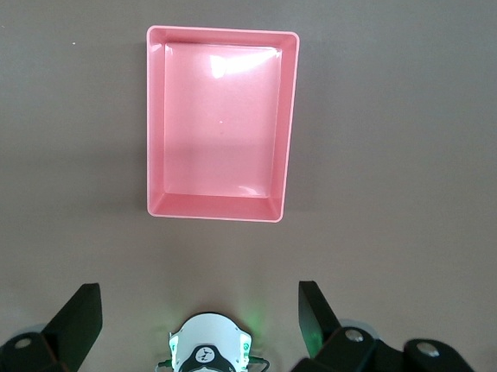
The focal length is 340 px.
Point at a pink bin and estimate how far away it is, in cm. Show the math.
Location: (221, 85)
Opposite edges: (148, 120), (290, 127)
Span in pixels = √((290 − 148)² + (127 − 120)²) = 142 px
Real span ≈ 24.6 cm
Depth = focal length × real span / span in pixels = 340 × 24.6 / 142 = 58.9 cm
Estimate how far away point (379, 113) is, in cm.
64.2
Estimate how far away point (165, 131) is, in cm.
66.1
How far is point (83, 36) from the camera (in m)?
0.619
